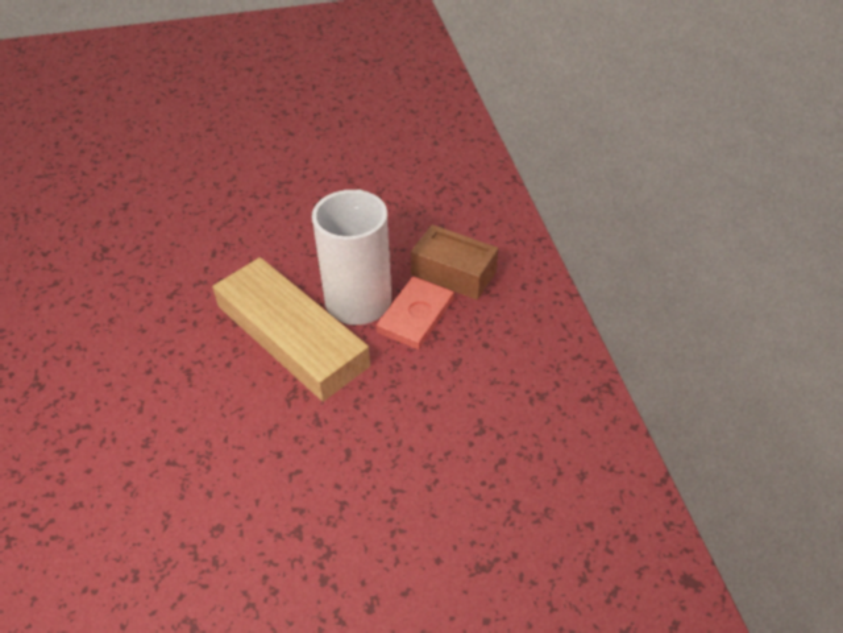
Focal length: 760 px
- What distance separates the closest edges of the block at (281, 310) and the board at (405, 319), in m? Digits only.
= 0.032
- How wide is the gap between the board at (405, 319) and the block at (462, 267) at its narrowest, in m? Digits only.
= 0.010
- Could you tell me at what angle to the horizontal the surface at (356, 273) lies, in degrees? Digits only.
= 90
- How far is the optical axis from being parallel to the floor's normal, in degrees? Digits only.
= 42
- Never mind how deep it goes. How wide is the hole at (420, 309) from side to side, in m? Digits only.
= 0.023
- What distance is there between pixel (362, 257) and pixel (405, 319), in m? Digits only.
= 0.083
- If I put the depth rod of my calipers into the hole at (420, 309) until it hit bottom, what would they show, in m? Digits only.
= 0.003
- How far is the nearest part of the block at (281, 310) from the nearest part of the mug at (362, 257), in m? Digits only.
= 0.015
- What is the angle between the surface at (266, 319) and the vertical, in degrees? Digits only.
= 90
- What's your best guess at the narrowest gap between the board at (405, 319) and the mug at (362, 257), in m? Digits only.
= 0.005
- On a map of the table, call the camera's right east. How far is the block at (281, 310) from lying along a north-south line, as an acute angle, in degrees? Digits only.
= 44
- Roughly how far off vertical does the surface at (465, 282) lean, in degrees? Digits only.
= 0
